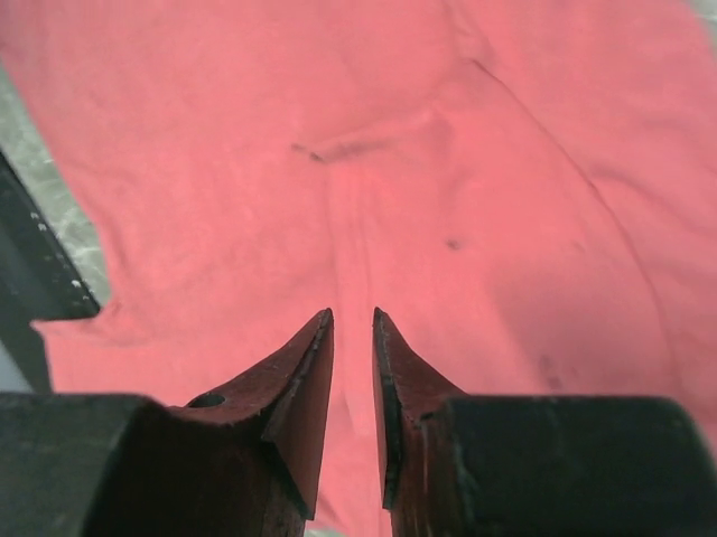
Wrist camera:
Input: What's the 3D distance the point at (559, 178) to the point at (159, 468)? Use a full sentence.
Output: The estimated distance from the point at (159, 468) to the point at (559, 178) is 22.2 centimeters.
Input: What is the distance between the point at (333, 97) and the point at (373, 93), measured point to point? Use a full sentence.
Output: The straight-line distance between the point at (333, 97) and the point at (373, 93) is 2.4 centimeters.
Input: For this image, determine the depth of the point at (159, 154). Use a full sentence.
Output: The range from the camera to the point at (159, 154) is 29.4 centimeters.
